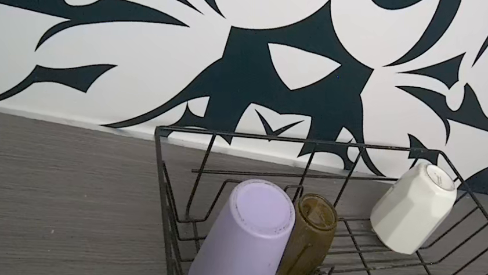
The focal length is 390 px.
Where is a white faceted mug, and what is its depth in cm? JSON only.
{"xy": [413, 206], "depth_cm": 52.1}
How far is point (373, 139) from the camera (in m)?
0.706
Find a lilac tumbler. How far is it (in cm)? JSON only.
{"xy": [231, 274], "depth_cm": 35.3}
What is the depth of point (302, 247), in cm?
43.7
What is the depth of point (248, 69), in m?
0.567
